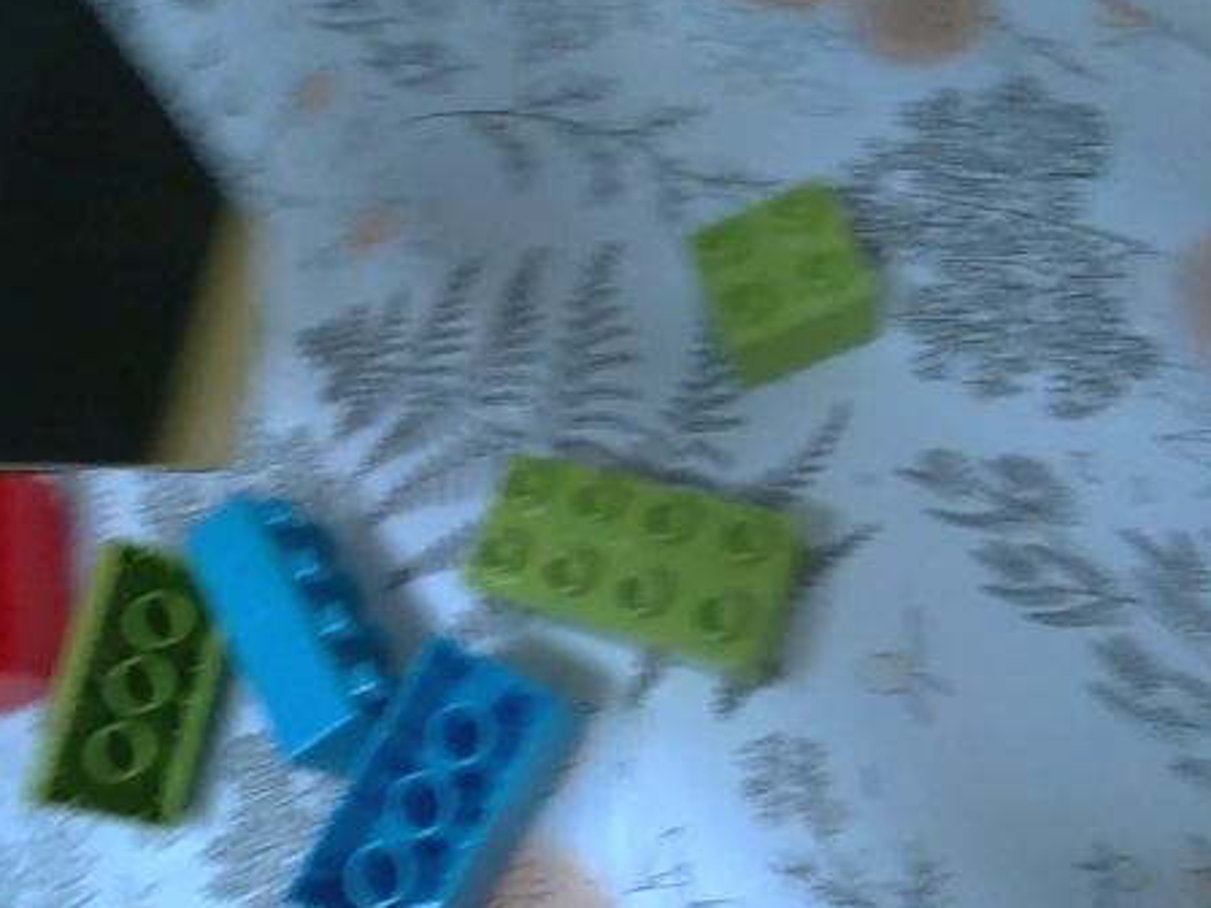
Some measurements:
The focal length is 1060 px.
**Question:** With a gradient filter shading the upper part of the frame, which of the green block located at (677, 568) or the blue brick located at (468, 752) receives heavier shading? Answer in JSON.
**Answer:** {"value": "the green block"}

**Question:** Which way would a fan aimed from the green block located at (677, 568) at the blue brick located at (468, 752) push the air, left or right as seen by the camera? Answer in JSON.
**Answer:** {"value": "left"}

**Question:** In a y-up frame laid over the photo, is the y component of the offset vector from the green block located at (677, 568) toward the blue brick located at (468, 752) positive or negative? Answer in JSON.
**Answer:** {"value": "negative"}

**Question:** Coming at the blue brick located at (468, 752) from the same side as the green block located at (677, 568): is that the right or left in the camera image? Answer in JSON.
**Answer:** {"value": "right"}

